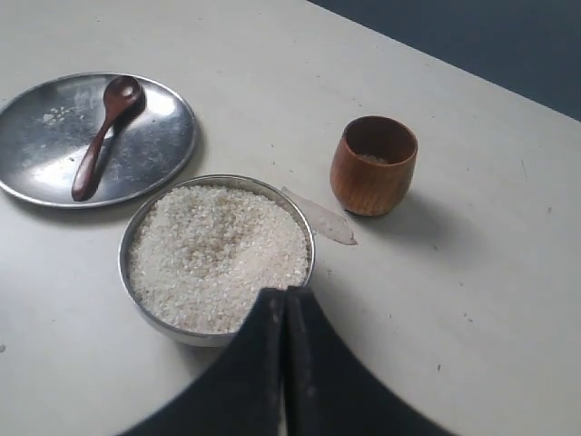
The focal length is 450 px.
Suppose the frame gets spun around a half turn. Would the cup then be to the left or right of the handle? Left.
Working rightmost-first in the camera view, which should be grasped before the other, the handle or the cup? The cup.
